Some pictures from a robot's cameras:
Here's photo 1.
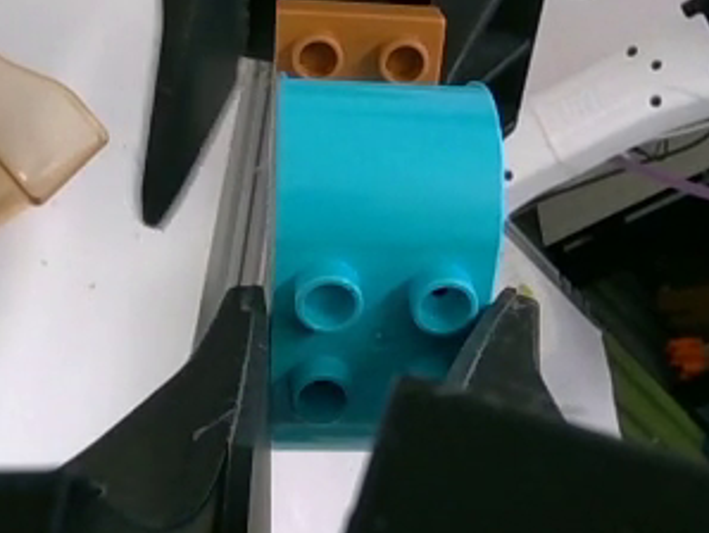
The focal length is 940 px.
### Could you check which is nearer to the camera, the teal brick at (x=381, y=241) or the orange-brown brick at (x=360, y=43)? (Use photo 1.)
The teal brick

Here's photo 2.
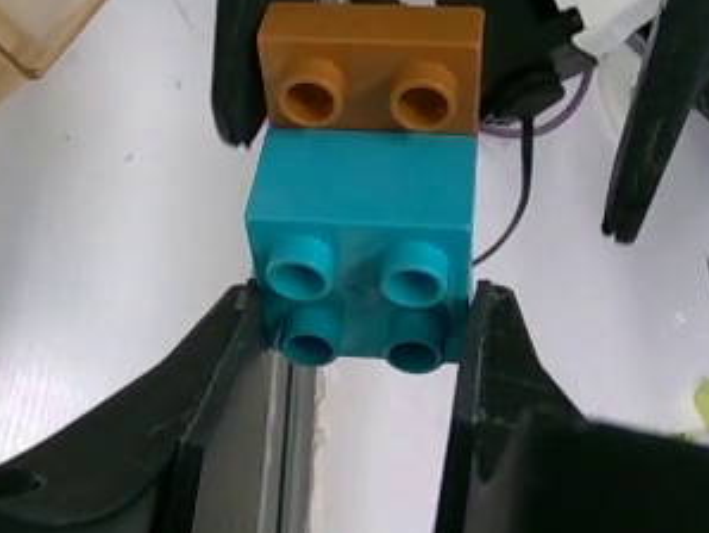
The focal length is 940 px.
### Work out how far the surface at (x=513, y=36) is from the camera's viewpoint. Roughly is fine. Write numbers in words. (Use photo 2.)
Four hundred ninety-seven millimetres

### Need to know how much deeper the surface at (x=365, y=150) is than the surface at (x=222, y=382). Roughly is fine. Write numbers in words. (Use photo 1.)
Twenty-six millimetres

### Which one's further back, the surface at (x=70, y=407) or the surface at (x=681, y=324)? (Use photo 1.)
The surface at (x=681, y=324)

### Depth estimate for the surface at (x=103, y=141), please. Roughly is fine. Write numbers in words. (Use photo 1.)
Five hundred one millimetres

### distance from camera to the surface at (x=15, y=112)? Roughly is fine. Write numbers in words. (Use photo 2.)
Four hundred eight millimetres

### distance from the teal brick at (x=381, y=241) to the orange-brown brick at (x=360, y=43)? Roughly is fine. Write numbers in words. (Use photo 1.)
Fifty-nine millimetres

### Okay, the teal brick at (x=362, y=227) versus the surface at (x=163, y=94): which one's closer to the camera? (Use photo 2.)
The teal brick at (x=362, y=227)

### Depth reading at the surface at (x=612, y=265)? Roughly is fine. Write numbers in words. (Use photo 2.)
Seven hundred fifty-nine millimetres

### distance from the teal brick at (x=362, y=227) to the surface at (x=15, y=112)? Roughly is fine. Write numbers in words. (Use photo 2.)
Three hundred twenty-four millimetres

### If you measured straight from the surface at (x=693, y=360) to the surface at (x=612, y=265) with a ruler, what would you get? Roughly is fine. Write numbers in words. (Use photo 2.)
One hundred thirty millimetres

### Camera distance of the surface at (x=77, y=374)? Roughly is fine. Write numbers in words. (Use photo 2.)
Three hundred eighty-nine millimetres

